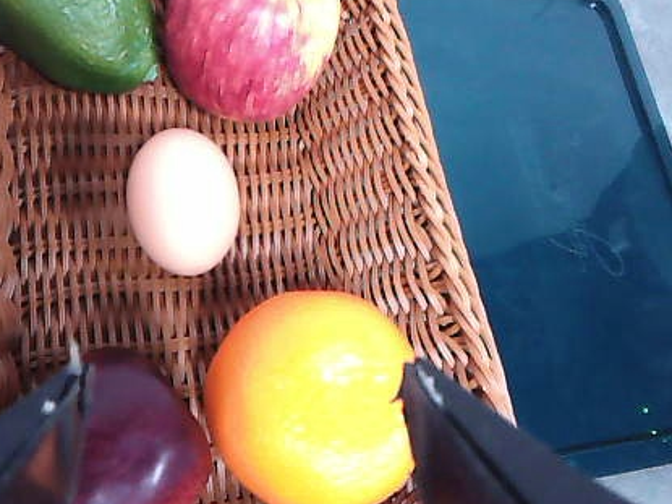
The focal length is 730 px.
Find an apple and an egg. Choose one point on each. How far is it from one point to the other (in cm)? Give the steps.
Apple: pixel (250, 20), depth ≈ 27.5 cm
Egg: pixel (182, 203), depth ≈ 27.2 cm
Gap across the image ≈ 7.3 cm
Depth gap = 27.5 - 27.2 = 0.3 cm
Straight-line distance = √(gap across the image² + depth gap²) = √(7.3² + 0.3²) = 7.3 cm
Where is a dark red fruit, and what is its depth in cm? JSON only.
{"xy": [133, 459], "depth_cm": 21.6}
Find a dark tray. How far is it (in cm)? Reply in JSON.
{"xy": [557, 209], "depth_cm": 38.1}
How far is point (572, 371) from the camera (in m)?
0.347
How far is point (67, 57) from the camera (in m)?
0.286
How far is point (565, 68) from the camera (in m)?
0.419
